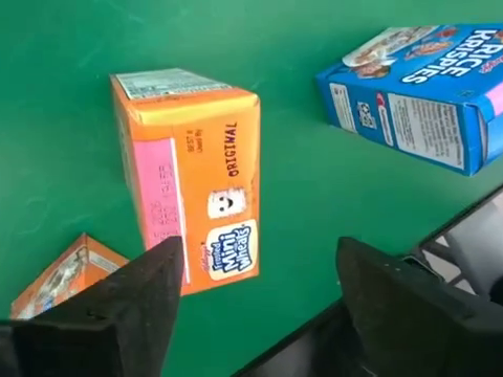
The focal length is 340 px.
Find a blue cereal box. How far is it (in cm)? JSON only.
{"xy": [444, 90], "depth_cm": 15.9}
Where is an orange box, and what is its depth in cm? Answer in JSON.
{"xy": [86, 263], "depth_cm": 20.6}
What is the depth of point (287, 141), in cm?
26.0
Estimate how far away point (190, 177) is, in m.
0.109
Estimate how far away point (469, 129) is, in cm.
15.1
